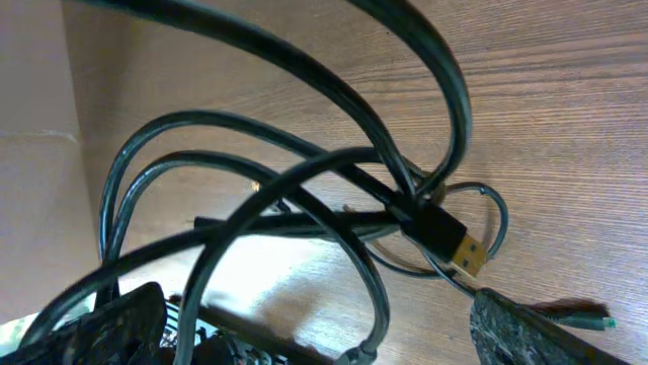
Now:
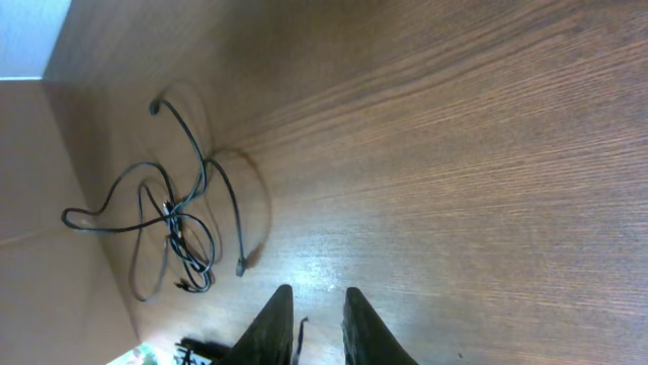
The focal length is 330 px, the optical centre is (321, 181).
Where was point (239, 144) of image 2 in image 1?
[357, 88]
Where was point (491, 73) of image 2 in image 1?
out of view
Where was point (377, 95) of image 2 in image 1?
[620, 67]
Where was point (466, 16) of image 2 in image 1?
out of view
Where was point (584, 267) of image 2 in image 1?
out of view
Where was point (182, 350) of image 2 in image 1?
[172, 308]
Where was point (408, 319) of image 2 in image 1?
hidden
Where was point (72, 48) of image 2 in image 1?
out of view
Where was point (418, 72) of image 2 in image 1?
out of view
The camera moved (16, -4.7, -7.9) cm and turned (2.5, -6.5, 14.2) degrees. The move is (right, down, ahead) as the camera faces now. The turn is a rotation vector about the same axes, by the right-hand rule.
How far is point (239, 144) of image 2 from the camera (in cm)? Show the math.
Match in image 1: (357, 88)
Lens distortion: small
Without the rotation = (357, 88) rotated by (-2.5, 6.5, -14.2) degrees = (372, 91)
Shift in x = 372 - 239 = 133 px
Pixels from centre = 372 - 321 = 51 px
Depth = (focal length * move right - pixels from centre * move ahead) / shift = (330 * 16 - 51 * (-7.9)) / 133 = (5280 - (-402.9)) / 133 = 5682.9 / 133 = 42.7 cm
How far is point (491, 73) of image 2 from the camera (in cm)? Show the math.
Match in image 1: out of view, so can't triangulate
Depth ~ 22.9 cm
